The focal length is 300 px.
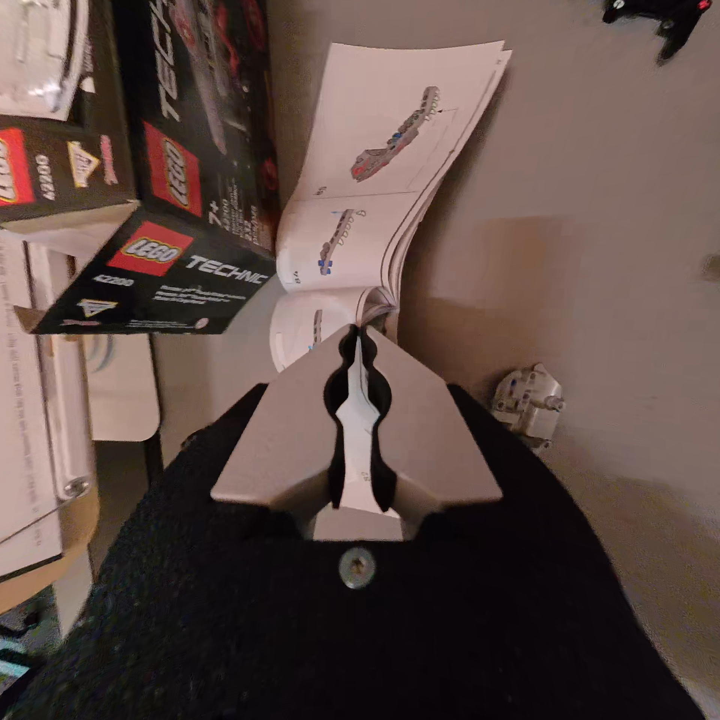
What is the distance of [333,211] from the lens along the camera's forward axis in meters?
0.230

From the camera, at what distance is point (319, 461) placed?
0.072m

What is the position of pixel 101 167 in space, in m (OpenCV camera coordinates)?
(-0.107, -0.079, 0.124)

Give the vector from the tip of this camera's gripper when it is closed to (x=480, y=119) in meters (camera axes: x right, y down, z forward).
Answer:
(0.087, -0.159, 0.066)

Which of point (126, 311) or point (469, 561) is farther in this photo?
point (126, 311)

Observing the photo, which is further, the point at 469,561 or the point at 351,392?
the point at 351,392

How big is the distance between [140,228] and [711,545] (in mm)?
418

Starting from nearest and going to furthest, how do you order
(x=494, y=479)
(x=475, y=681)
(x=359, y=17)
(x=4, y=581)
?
(x=475, y=681)
(x=494, y=479)
(x=4, y=581)
(x=359, y=17)

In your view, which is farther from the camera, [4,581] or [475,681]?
[4,581]

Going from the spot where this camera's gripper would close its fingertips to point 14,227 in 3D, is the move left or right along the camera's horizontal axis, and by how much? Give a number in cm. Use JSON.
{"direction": "left", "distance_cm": 16.2}

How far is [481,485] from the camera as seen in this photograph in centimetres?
6.7

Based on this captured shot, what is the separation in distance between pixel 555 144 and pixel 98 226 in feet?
0.927

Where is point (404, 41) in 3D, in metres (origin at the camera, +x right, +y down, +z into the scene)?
(0.032, -0.232, 0.221)

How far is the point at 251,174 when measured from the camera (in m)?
0.207

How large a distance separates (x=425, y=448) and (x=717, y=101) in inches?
11.92

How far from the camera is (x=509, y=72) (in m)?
0.211

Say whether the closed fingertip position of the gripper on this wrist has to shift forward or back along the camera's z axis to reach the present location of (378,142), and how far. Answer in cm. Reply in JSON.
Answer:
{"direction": "forward", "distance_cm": 8.0}

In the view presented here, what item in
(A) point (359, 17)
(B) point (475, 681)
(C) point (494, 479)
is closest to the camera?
(B) point (475, 681)

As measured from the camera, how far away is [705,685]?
0.236 m

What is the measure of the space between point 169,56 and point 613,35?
0.269 metres

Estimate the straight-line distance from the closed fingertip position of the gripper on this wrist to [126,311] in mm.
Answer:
137

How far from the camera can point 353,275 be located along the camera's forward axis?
20.2cm

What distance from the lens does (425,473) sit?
0.069 metres

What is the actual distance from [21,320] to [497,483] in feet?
0.717

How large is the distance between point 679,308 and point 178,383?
0.414 metres

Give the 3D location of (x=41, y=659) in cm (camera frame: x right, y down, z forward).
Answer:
(-160.2, 150.4, 151.7)

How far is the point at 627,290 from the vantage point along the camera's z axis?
21.4 cm
